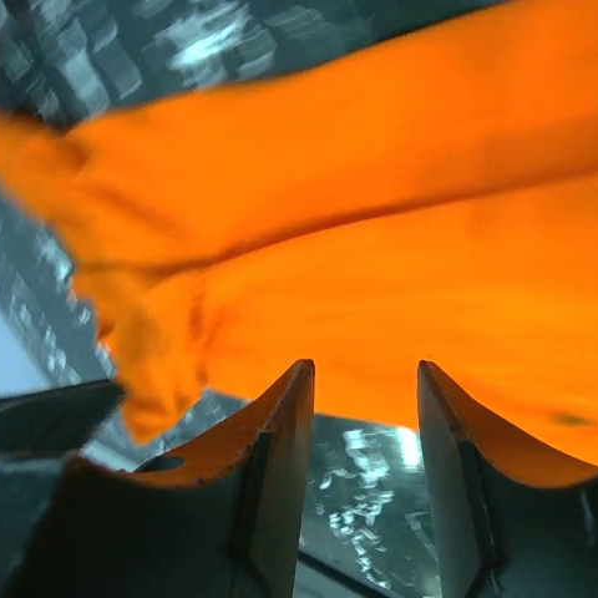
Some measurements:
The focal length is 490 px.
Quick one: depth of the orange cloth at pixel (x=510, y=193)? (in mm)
171 mm
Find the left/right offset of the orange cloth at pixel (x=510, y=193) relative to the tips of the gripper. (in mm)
51 mm right
